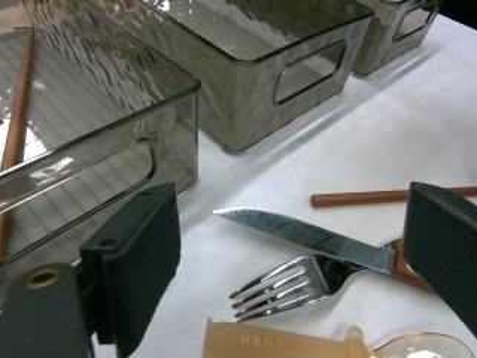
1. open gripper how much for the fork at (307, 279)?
2.2 cm
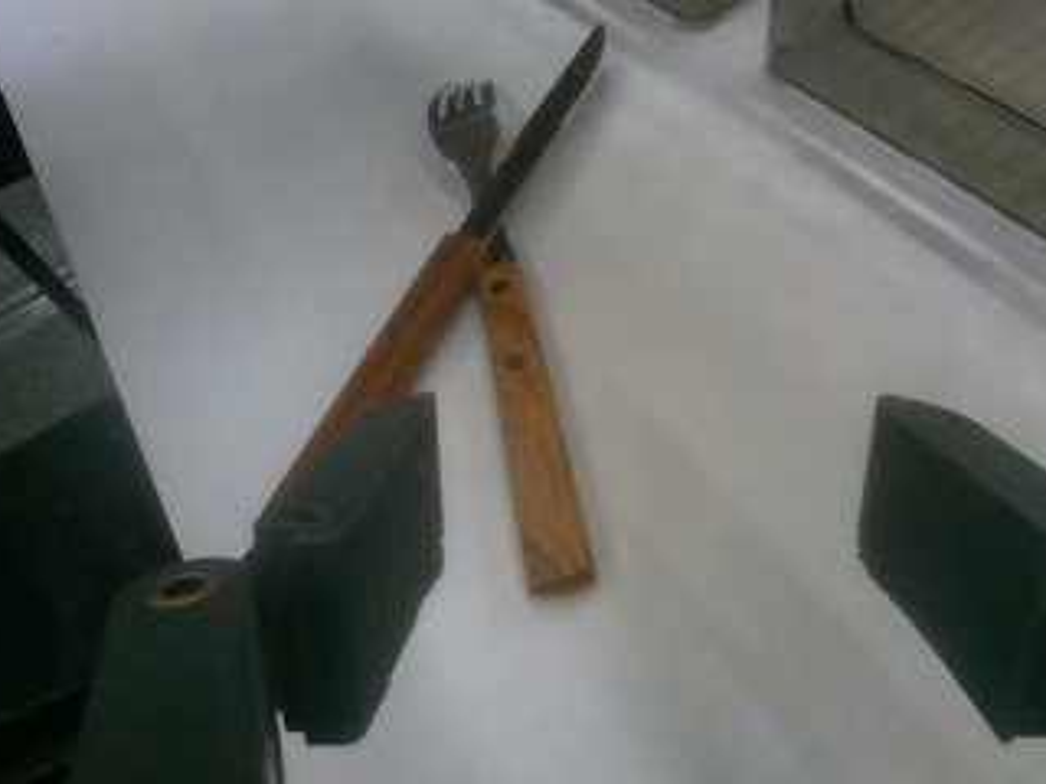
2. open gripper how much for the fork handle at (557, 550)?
1.3 cm
